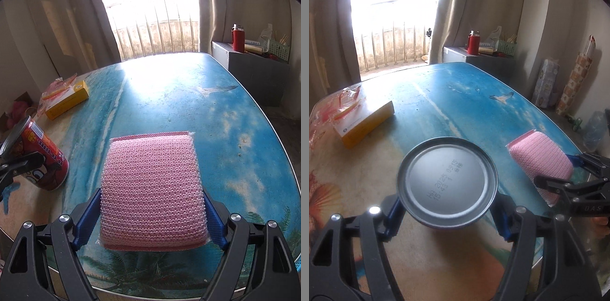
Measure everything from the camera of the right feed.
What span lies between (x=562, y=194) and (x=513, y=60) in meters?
1.293

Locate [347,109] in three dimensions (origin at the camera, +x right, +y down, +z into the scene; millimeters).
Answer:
(-187, -69, 176)

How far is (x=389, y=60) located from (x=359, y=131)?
210.8 cm

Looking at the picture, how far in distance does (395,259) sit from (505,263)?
127 mm

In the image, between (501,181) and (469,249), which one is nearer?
(469,249)

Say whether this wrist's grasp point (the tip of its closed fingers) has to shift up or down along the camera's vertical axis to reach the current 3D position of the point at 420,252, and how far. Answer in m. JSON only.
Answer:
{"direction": "down", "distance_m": 0.083}

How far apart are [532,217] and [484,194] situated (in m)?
0.034

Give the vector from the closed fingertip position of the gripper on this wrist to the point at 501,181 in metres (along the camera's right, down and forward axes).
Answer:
(0.070, 0.013, 0.064)

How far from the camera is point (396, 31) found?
1.298 metres

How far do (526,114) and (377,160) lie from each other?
33.7 cm

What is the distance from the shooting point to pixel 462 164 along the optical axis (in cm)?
9.7

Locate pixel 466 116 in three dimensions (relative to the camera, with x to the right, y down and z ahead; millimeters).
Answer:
(15, -65, 273)

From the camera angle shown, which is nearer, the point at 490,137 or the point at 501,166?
the point at 501,166

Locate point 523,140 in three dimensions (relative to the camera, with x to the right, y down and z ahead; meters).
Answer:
(0.095, -0.014, 0.197)

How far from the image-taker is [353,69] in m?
0.610

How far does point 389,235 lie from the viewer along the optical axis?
6.2 cm

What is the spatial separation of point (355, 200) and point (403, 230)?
0.256ft

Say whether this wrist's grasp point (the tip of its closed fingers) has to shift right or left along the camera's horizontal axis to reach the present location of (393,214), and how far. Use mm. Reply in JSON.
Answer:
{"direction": "left", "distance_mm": 30}

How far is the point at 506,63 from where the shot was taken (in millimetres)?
1015

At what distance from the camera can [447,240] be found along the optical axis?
13.8 cm

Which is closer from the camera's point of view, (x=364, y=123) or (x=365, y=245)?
(x=365, y=245)

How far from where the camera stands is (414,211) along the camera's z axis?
7.3 cm

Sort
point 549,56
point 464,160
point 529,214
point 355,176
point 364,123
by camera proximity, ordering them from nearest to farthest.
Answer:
point 529,214 < point 464,160 < point 355,176 < point 364,123 < point 549,56

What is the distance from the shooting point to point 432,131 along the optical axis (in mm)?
237

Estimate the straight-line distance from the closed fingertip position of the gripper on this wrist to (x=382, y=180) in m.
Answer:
0.101

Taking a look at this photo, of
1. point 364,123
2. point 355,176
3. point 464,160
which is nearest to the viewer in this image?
point 464,160

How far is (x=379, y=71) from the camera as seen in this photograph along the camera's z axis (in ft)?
4.984
